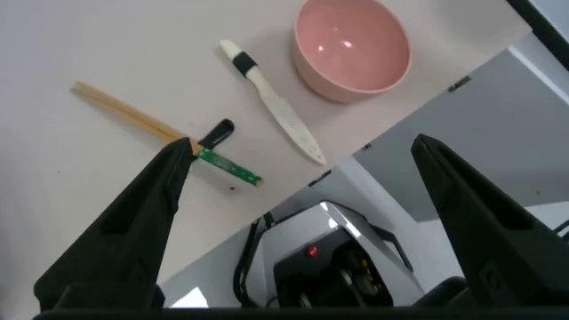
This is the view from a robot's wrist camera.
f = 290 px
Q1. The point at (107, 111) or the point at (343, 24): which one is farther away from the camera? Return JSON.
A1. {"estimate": "point at (343, 24)"}

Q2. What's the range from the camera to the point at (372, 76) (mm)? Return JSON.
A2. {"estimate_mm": 393}

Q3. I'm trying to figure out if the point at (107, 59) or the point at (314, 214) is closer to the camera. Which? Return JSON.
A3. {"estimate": "point at (107, 59)"}

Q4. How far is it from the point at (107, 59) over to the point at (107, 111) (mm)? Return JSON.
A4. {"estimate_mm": 72}

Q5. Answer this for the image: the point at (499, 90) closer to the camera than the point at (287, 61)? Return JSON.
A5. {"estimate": false}

